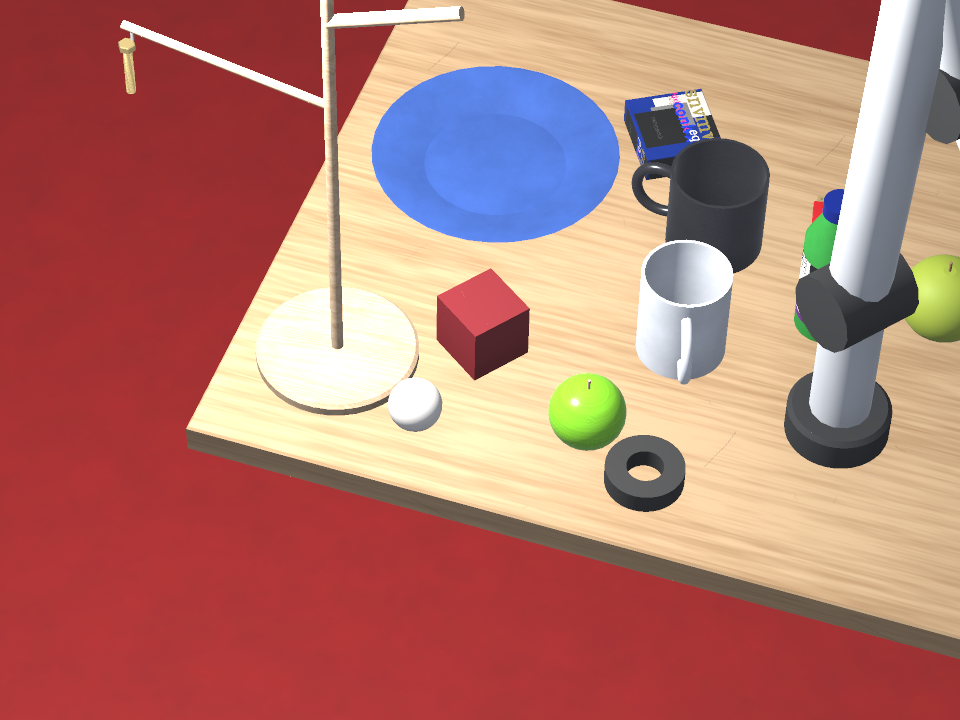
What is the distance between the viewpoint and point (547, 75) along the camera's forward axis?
294.4 centimetres

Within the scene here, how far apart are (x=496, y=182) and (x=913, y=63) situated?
64.1 centimetres

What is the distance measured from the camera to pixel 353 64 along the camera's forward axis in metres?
4.071

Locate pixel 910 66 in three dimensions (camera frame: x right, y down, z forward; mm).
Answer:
(317, -216, 2314)

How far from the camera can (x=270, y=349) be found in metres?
2.722

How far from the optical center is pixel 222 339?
12.321ft

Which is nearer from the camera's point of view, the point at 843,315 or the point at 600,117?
the point at 843,315

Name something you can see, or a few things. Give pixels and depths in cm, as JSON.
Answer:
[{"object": "mug", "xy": [713, 197], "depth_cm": 285.1}, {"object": "bolt", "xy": [127, 50], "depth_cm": 250.6}]

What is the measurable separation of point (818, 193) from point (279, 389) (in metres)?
0.545

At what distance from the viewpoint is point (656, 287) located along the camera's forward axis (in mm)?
2735

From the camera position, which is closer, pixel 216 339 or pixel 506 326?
pixel 506 326

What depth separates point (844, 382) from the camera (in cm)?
260.2

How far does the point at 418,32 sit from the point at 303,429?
0.504 m

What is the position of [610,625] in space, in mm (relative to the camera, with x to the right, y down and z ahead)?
(145, 295, 3486)

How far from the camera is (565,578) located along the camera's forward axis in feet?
11.575

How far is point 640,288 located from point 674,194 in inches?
4.66

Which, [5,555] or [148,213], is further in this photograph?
[148,213]

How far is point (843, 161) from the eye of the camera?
2.902 metres
